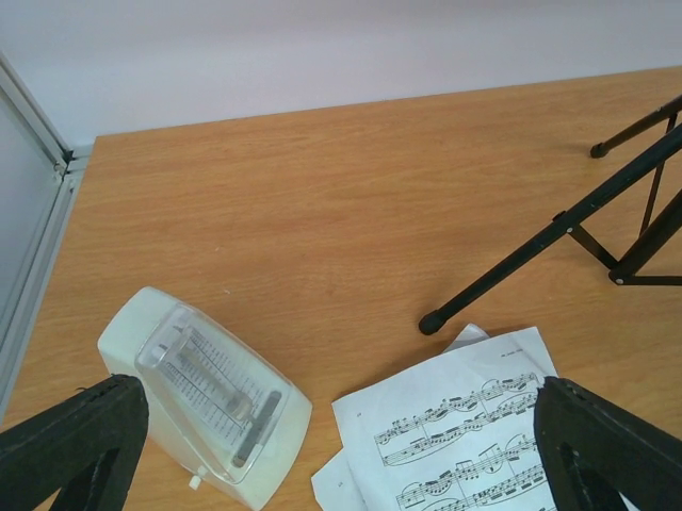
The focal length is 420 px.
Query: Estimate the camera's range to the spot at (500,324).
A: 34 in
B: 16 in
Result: B
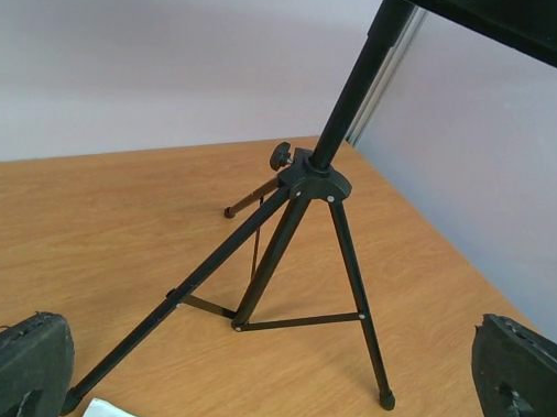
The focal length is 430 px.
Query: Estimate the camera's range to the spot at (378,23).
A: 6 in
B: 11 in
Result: B
